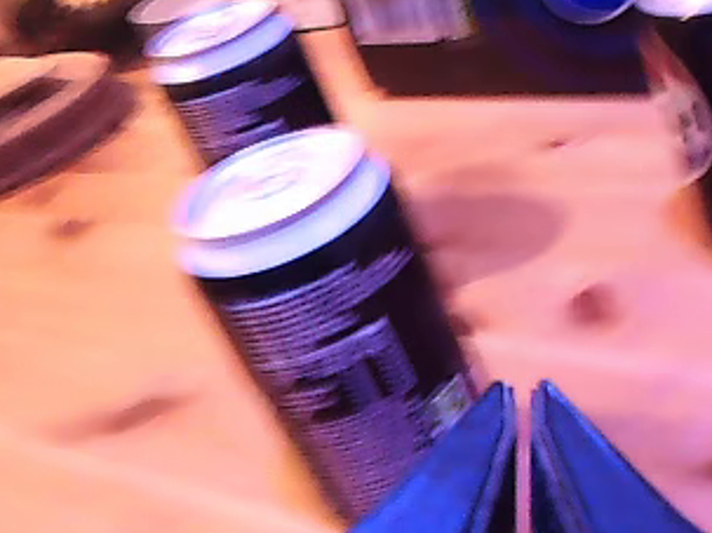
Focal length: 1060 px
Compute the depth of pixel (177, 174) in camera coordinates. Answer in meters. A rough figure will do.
around 0.66 m

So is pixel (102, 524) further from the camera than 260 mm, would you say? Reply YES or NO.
YES

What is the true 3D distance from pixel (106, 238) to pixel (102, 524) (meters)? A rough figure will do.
around 0.24 m

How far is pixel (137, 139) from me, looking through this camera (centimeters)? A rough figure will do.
around 74 cm

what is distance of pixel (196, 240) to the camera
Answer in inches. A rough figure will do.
around 12 in

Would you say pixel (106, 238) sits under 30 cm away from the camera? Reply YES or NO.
NO

